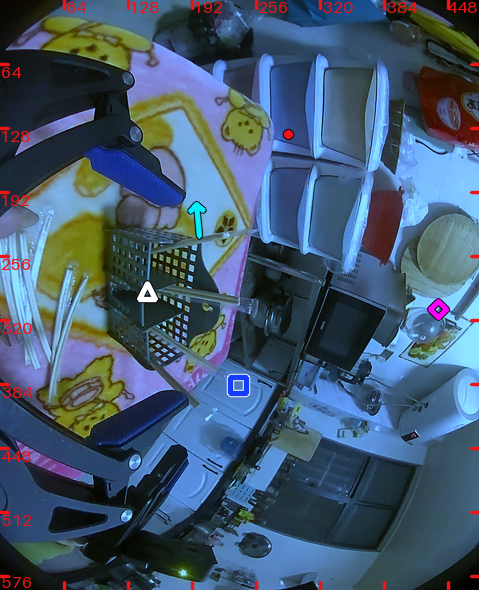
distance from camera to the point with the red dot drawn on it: 568 mm
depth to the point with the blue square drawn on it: 1726 mm
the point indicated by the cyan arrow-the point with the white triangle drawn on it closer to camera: The point with the white triangle drawn on it
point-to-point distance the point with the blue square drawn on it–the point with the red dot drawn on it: 1693 mm
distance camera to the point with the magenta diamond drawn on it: 933 mm
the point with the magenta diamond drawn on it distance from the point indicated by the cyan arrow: 1329 mm
